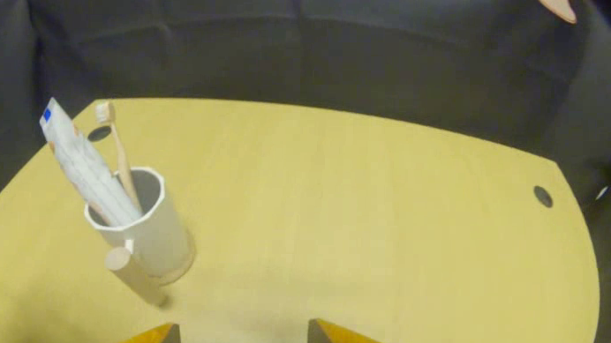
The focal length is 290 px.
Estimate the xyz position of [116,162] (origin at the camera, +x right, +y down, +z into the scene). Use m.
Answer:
(-0.308, -0.024, 0.391)

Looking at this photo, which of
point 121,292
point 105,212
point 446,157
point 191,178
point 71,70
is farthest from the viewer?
point 71,70

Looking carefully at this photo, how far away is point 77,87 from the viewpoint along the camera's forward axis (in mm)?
614

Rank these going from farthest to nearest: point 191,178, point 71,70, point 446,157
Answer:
point 71,70
point 446,157
point 191,178

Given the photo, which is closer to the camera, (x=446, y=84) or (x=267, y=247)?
(x=267, y=247)

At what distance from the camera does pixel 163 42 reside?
0.518 metres

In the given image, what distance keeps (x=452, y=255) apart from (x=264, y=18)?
20.76 inches

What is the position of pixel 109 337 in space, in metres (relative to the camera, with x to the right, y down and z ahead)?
(-0.191, 0.192, 0.188)

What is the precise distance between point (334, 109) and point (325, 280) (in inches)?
16.05

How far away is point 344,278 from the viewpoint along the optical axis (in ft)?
0.921

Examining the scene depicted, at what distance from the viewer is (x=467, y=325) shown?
23.5 centimetres

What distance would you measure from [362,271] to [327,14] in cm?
46.0

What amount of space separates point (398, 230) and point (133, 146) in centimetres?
44.3

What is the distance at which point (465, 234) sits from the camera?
33.3 cm

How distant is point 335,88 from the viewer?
541 millimetres

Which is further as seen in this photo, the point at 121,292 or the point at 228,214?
the point at 228,214

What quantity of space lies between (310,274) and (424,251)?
0.145 meters

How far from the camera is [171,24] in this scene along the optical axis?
483 mm

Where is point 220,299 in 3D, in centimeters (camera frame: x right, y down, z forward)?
(-8.1, 14.7, 24.9)

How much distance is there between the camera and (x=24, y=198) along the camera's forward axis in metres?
0.301

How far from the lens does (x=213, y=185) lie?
1.211 feet

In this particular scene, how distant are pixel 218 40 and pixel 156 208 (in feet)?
1.487

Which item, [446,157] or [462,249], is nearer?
[462,249]
